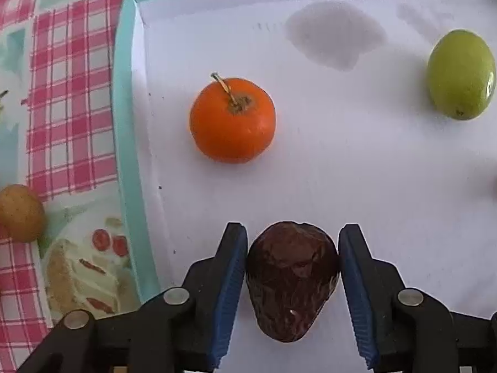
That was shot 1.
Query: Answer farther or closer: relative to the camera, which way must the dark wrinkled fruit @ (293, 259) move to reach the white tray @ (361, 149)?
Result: farther
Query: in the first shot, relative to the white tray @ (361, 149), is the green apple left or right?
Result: right
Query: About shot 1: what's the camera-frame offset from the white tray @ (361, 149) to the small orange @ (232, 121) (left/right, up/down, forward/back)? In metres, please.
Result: left by 0.055, up by 0.011 and back by 0.035
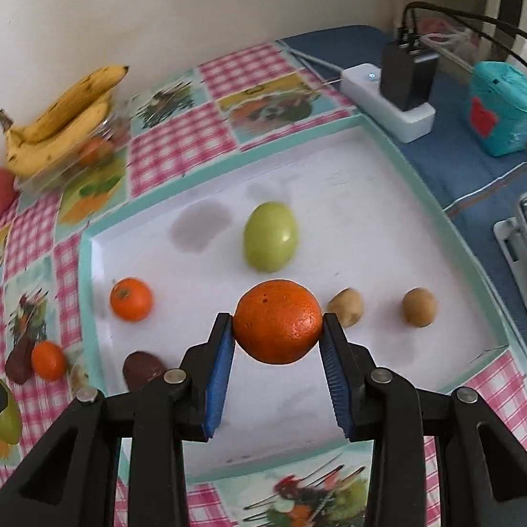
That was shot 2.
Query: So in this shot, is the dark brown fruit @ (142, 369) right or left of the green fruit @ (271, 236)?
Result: left
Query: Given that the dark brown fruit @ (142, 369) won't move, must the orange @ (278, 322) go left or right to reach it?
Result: left
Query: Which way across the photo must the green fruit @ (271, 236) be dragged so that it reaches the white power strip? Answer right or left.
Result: right
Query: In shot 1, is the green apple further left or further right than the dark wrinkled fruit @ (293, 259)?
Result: right
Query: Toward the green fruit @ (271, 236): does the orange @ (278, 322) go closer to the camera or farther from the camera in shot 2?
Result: farther
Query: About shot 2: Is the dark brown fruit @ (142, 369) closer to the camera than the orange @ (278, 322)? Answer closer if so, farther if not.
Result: farther
